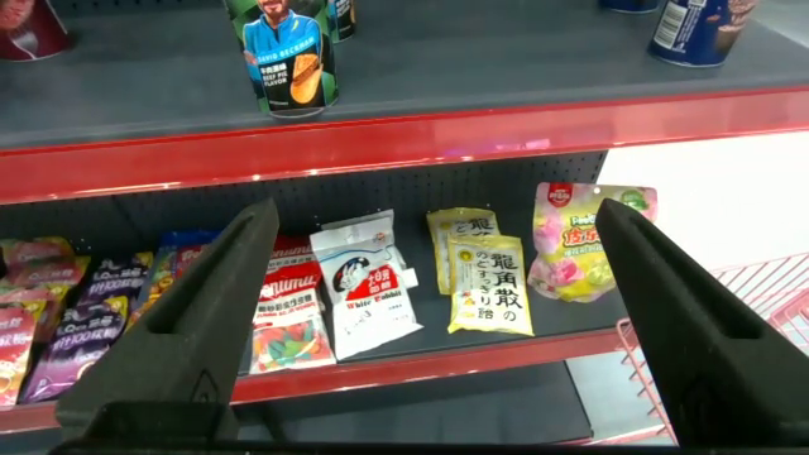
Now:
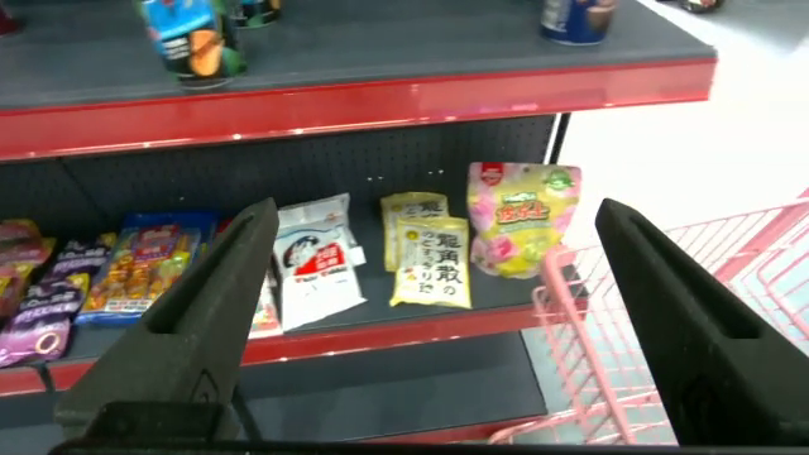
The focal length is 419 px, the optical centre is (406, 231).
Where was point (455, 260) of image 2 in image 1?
[513, 283]
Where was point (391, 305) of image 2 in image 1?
[449, 332]
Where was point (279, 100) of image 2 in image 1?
[381, 130]
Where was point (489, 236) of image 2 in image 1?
[553, 260]
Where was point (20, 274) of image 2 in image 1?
[56, 297]
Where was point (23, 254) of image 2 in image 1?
[56, 274]
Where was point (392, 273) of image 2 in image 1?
[447, 297]
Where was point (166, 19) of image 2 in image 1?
[268, 43]
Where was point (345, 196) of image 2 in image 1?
[390, 213]
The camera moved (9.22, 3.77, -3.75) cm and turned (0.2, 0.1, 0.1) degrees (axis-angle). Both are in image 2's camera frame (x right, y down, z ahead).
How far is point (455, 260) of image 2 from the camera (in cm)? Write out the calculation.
Same point in image 1: (513, 283)
Lens distortion: small
Without the rotation = (513, 283) rotated by (-0.2, -0.1, -0.1) degrees = (512, 284)
Disparity in x = 512 − 455 = 57 px
Pixels from centre = 512 − 406 = 106 px
Depth = (focal length × move right − pixels from centre × move ahead) / disparity = (419 × 9.22 − 106 × (-3.75)) / 57 = (3863.18 − (-397.5)) / 57 = 4260.68 / 57 = 74.7 cm
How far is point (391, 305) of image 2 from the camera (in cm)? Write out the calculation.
Same point in image 1: (449, 332)
Lens distortion: small
Without the rotation = (449, 332) rotated by (-0.2, -0.1, -0.1) degrees = (448, 333)
Disparity in x = 448 − 391 = 57 px
Pixels from centre = 448 − 406 = 42 px
Depth = (focal length × move right − pixels from centre × move ahead) / disparity = (419 × 9.22 − 42 × (-3.75)) / 57 = (3863.18 − (-157.5)) / 57 = 4020.68 / 57 = 70.5 cm
